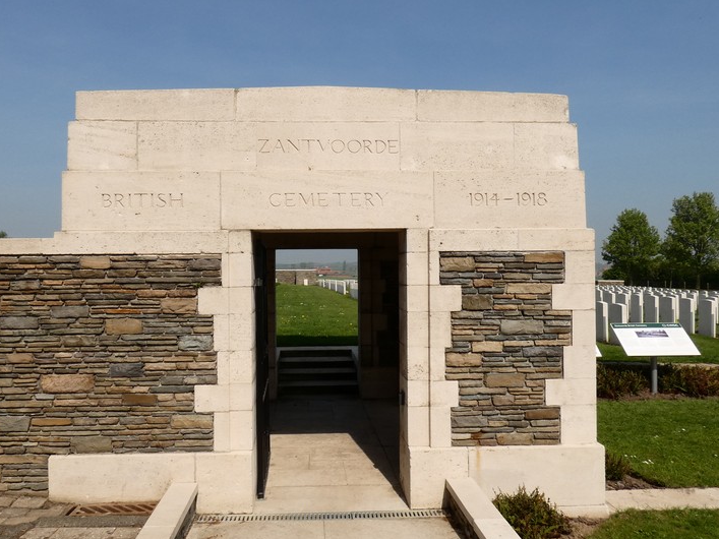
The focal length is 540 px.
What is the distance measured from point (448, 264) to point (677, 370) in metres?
8.06

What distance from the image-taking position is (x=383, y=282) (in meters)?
10.5

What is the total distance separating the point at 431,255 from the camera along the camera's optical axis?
5.81 meters

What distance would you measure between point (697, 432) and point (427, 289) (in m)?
5.67

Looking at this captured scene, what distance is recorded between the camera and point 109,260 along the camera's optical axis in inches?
218

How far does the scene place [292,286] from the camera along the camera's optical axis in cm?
3719

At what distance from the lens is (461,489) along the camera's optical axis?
18.2ft

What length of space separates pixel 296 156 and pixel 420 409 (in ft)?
9.99

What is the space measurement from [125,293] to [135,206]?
0.92m

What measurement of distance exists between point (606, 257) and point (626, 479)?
44.1 m

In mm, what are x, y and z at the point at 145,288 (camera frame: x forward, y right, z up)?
(5567, -2255, -196)

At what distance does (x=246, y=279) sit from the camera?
222 inches

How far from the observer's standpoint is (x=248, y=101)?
18.8 ft

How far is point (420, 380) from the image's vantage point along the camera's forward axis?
5.83m

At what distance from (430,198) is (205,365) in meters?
2.99

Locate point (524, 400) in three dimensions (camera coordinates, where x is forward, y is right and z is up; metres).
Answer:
(5.92, 1.78, -1.42)

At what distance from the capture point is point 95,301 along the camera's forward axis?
218 inches

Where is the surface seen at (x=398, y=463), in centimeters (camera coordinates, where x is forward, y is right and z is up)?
(692, 49, -248)
